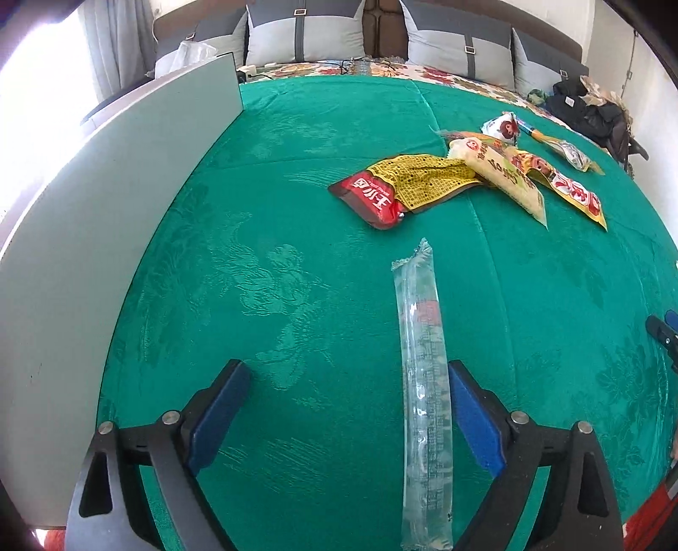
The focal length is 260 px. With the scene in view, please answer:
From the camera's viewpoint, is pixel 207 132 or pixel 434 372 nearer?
pixel 434 372

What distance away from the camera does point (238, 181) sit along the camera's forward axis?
0.20 m

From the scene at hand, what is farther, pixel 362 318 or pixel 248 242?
pixel 248 242

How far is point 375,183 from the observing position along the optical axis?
17.1cm

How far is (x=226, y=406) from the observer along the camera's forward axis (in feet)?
0.28

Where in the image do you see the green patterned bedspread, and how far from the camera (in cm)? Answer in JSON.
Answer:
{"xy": [297, 263], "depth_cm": 15.0}

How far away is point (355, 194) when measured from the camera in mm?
169

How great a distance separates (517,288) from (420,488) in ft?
0.42

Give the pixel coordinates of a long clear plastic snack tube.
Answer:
(424, 394)

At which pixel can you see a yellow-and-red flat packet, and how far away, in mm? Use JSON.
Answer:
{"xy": [407, 185], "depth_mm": 173}

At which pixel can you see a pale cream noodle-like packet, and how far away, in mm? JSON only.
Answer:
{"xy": [500, 174], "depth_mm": 165}

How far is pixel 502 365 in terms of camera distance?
115 mm

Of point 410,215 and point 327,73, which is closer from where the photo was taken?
point 410,215

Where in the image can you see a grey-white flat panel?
(106,204)

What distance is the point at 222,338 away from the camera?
0.13 meters

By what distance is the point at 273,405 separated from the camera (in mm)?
109

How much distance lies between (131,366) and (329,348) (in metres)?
0.12

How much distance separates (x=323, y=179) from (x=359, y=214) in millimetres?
56

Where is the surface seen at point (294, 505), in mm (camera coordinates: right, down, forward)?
(-21, 94, 84)

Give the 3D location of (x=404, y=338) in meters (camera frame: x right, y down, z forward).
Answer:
(0.029, 0.022, 0.120)

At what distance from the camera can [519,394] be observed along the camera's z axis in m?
0.11

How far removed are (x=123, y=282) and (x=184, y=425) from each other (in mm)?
133
